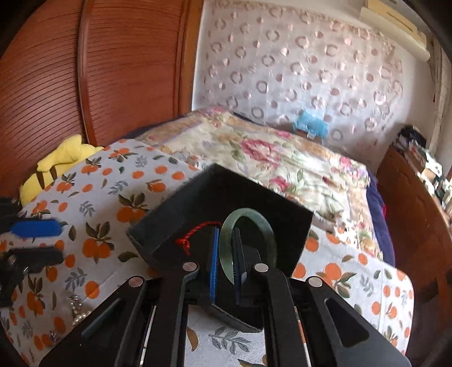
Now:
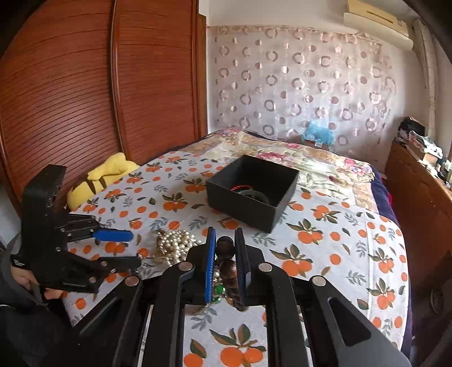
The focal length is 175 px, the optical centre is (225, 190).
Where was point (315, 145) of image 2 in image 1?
[308, 137]
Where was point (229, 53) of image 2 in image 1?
[225, 27]
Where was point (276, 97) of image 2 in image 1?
[270, 79]
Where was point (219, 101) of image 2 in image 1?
[207, 77]
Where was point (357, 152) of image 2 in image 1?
[350, 149]
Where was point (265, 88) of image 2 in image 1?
[260, 68]
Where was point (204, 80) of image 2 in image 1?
[194, 53]
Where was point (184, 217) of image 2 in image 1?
[106, 277]
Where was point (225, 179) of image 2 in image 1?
[172, 215]
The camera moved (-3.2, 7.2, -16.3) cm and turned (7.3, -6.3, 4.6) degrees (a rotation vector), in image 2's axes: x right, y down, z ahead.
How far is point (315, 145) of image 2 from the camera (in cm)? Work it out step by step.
Match in image 1: (308, 137)
Lens distortion: too large to triangulate
Depth by eye ≈ 164.2 cm
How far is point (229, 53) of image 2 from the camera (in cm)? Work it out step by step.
Match in image 1: (225, 27)
Lens distortion: too large to triangulate
Depth by eye ≈ 169.6 cm
